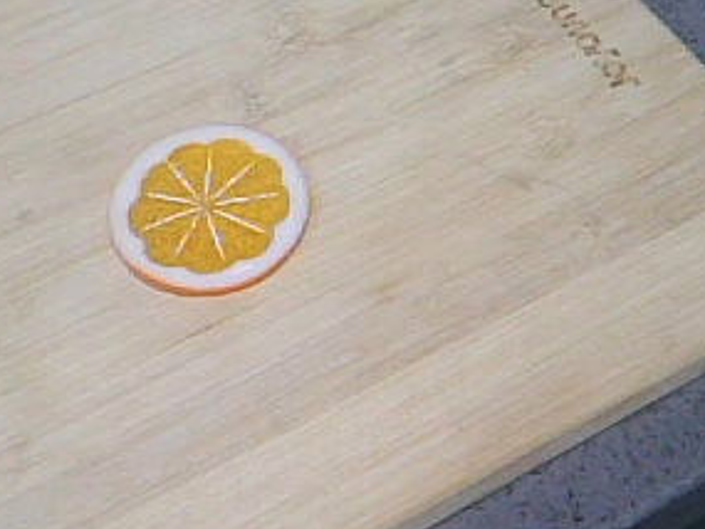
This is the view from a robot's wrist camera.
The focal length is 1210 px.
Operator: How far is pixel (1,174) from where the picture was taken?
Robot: It's roughly 0.360 m from the lens.
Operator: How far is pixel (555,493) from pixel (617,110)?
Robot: ~0.121 m
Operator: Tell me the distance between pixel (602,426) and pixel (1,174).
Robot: Roughly 0.188 m.
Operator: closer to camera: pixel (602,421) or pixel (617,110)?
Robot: Pixel (602,421) is nearer.
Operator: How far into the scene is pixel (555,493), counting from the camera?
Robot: 0.312 m, roughly.
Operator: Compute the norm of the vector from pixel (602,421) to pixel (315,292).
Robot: About 0.084 m, straight-line.
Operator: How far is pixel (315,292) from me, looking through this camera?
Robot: 0.336 m.
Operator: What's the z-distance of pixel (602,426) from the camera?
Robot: It's 0.318 m away.
